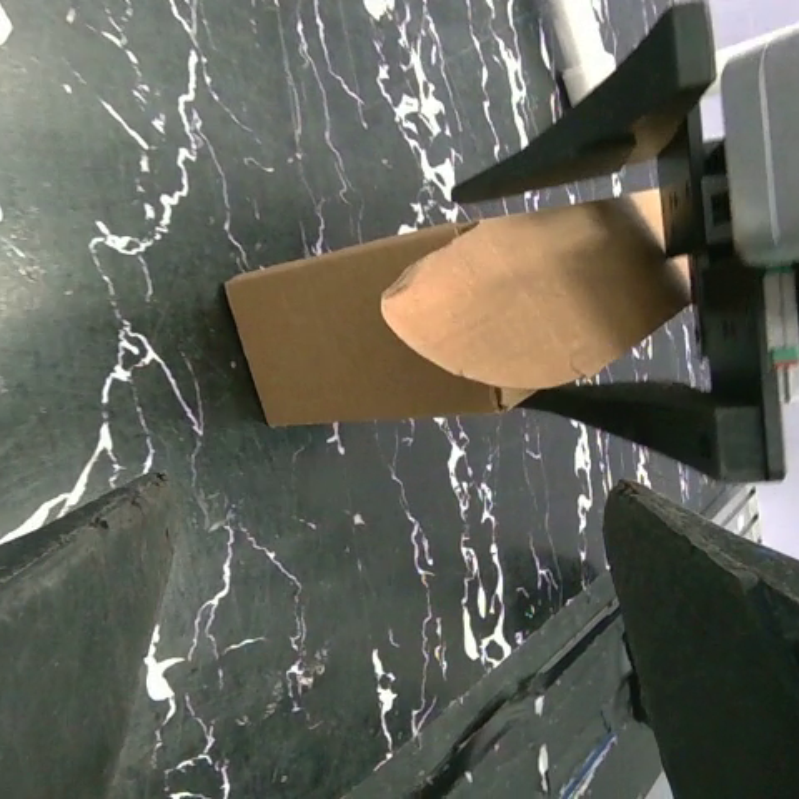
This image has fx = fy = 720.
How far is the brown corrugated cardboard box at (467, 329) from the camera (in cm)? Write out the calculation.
Physical span ≈ 5.1 cm
Edges: (443, 225), (486, 411)
Apparent span = √((486 − 443)² + (411 − 225)²) = 191 px
Distance = focal length × physical span / apparent span = 720 × 5.1 / 191 = 19.2 cm
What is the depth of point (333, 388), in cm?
22.5
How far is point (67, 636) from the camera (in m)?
0.101
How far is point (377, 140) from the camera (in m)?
0.312
